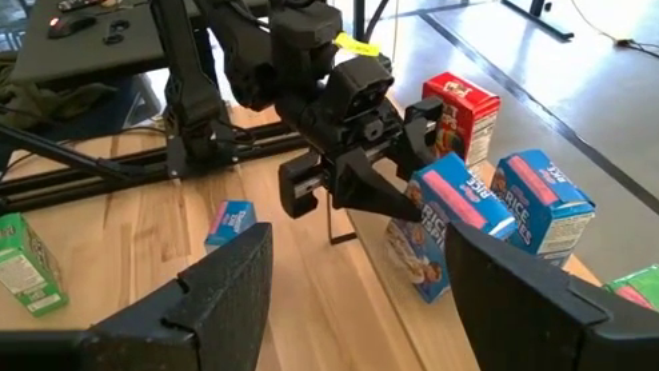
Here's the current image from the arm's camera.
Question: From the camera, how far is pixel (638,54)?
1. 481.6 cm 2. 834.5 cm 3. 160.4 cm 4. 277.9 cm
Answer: 4. 277.9 cm

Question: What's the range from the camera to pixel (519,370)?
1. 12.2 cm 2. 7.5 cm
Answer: 2. 7.5 cm

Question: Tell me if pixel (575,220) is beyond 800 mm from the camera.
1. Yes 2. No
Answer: 2. No

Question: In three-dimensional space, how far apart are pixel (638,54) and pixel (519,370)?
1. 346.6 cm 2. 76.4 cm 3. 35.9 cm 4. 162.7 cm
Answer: 1. 346.6 cm

